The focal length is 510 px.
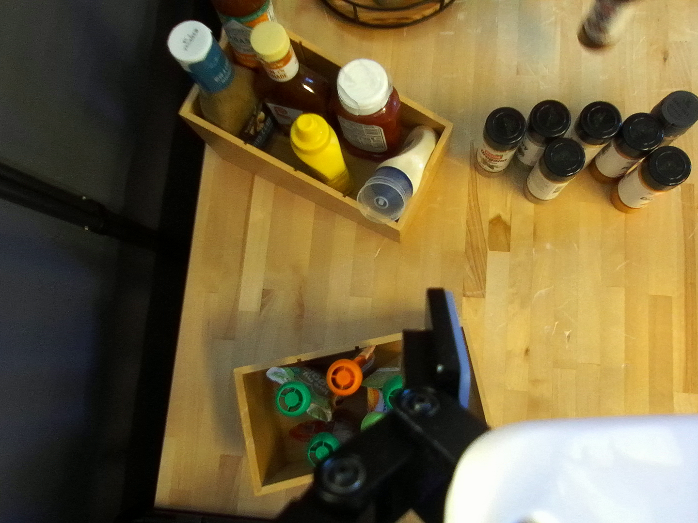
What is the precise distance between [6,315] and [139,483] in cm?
35.1

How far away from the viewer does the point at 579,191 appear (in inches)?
24.85

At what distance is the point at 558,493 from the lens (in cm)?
6.8

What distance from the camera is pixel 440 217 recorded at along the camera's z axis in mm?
647

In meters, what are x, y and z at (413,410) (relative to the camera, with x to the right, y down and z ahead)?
(0.013, 0.030, 0.103)

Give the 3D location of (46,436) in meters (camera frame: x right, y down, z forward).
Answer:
(-0.378, 0.220, 0.665)

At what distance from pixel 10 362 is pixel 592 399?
67.4 cm

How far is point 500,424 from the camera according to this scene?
0.590 meters

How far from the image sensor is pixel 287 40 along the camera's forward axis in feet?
1.597

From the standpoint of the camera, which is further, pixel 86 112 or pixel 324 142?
pixel 86 112

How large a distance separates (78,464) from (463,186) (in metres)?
0.642

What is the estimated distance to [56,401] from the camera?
679mm

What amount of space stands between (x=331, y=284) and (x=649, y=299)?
1.279 feet

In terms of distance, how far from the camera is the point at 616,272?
1.992 feet

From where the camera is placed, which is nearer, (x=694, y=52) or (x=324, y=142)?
(x=324, y=142)

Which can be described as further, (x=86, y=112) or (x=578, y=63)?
(x=86, y=112)

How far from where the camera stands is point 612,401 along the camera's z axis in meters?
0.579
